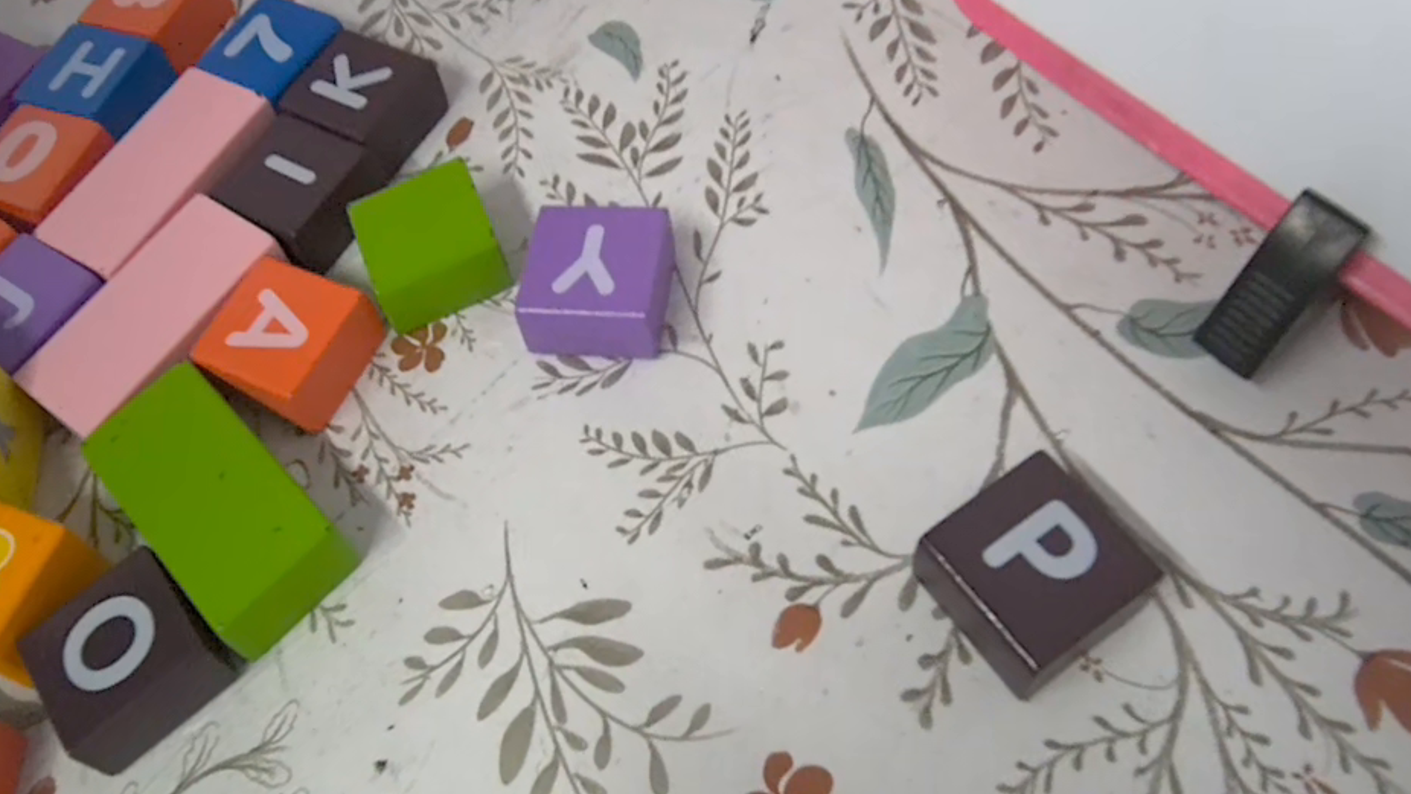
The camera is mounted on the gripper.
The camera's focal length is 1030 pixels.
Q: Distance of the pink bar at pixel (209, 118) from the lens, in centimetres? Round it. Return JSON.
A: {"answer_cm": 26}
Q: Find the true width of the green block at pixel (239, 531). In centimetres, please. Round it. Return JSON.
A: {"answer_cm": 3}
Q: depth from camera for the green block at pixel (239, 531)
In centimetres, please. Round it. Return JSON.
A: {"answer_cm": 21}
